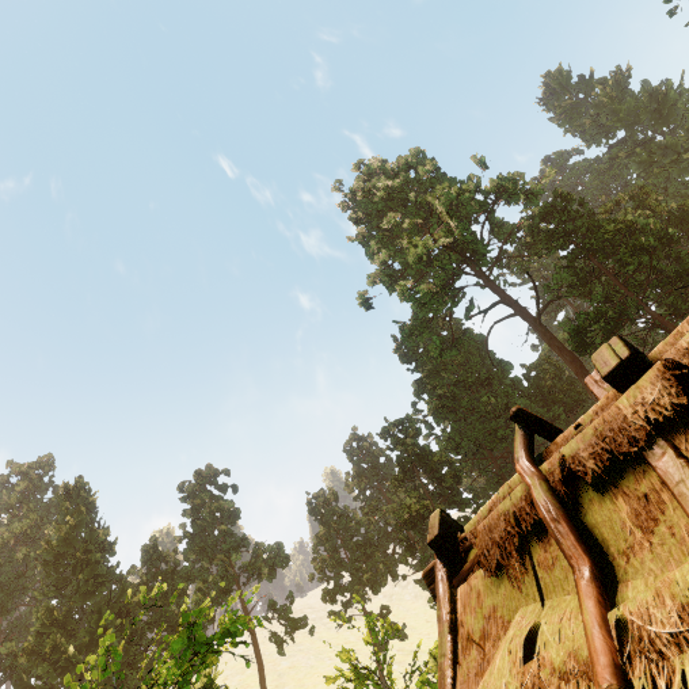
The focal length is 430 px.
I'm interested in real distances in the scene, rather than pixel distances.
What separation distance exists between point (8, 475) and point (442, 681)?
68.4 metres

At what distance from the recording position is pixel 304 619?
142 feet

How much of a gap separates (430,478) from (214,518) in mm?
22862

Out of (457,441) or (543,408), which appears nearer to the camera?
(543,408)

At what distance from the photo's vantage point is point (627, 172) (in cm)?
6695

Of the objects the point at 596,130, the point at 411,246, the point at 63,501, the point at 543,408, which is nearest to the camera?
the point at 411,246

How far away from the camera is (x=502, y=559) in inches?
127

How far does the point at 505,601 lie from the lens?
3.07 meters

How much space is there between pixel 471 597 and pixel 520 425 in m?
1.36

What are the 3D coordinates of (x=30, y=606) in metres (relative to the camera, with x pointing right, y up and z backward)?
(-33.86, -28.13, -47.85)

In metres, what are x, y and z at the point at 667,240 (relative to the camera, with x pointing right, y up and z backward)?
(21.47, 6.96, -28.79)

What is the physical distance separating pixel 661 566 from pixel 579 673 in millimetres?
635

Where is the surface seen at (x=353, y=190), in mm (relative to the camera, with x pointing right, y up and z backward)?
(1074, 19327, -53267)

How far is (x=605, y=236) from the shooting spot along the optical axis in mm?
29668

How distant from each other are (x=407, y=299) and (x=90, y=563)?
36.7 metres

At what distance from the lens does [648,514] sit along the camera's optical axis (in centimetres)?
242

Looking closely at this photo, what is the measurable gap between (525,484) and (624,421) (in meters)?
0.86

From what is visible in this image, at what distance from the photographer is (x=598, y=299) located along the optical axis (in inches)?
1259

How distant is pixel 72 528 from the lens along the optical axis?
4296 cm

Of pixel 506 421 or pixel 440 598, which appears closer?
pixel 440 598

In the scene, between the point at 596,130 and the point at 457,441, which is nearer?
the point at 457,441

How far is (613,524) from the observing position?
2590 mm

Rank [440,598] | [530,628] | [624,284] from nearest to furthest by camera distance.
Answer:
[530,628] < [440,598] < [624,284]
